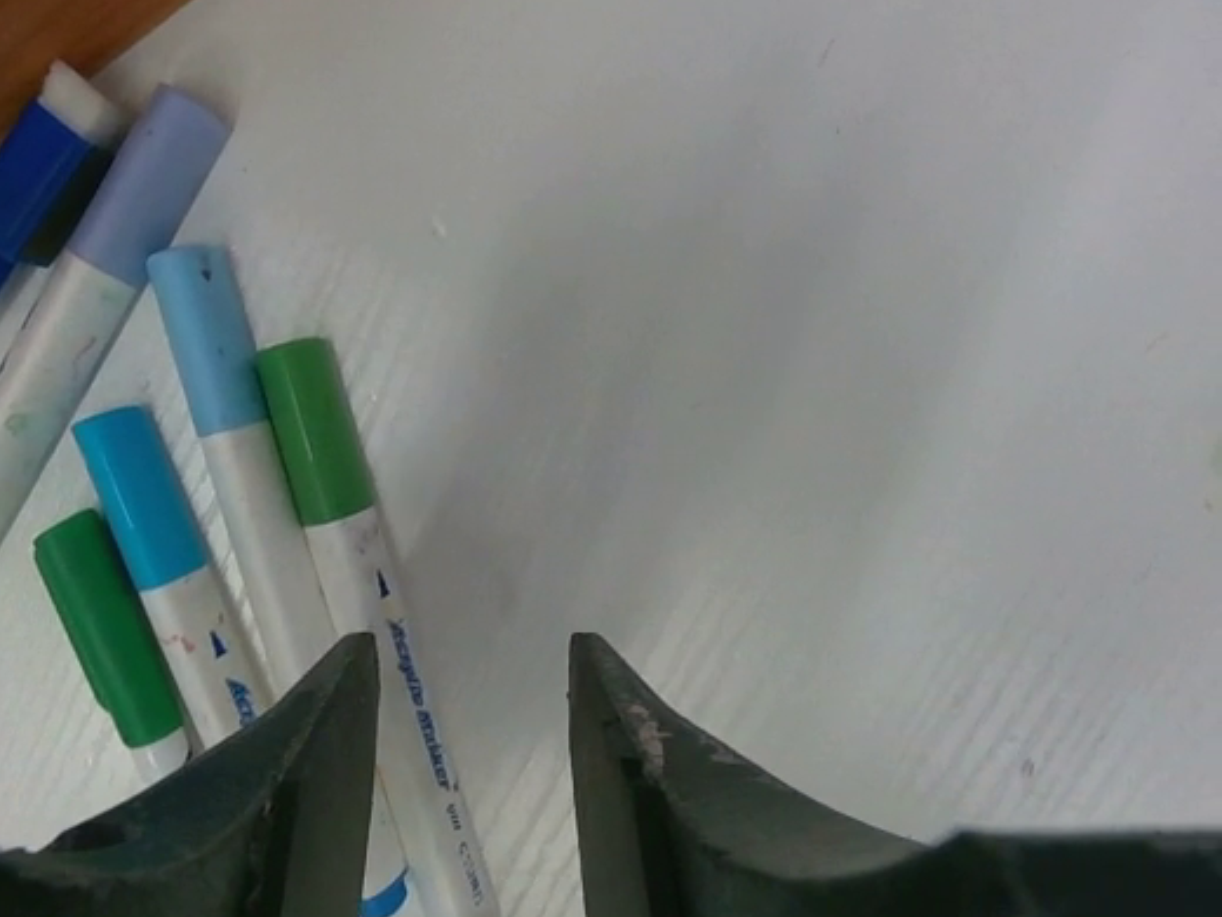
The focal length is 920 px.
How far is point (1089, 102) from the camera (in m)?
0.15
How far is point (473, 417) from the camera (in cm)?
16.0
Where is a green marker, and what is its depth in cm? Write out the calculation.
Pixel: (97, 603)
Edge pixels: (82, 662), (150, 632)
Apparent size = sqrt((150 - 82)^2 + (662 - 632)^2) = 74 px
True size ≈ 1.3 cm
Depth = focal length * true size / apparent size = 920 * 1.3 / 74 = 16.2 cm
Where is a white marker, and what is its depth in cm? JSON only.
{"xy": [170, 151], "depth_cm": 14.3}
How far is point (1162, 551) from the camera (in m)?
0.17
